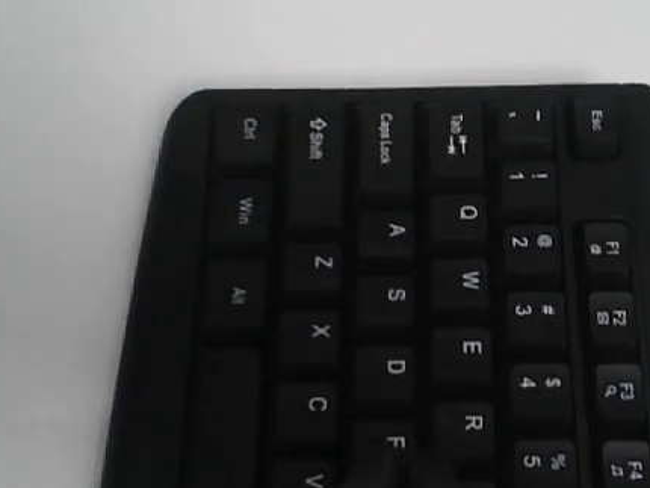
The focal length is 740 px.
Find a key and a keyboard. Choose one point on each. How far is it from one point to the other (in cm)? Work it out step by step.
Key: at (313, 165), depth ~ 19.9 cm
Keyboard: at (404, 268), depth ~ 19.2 cm
Offset in the image plane ~ 3.7 cm
Depth offset = 19.9 - 19.2 = 0.7 cm
Distance = sqrt(offset in the image plane**2 + depth offset**2) = sqrt(3.7**2 + 0.7**2) = 3.8 cm
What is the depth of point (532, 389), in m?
0.180
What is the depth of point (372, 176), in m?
0.198
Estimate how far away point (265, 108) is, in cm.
20.6
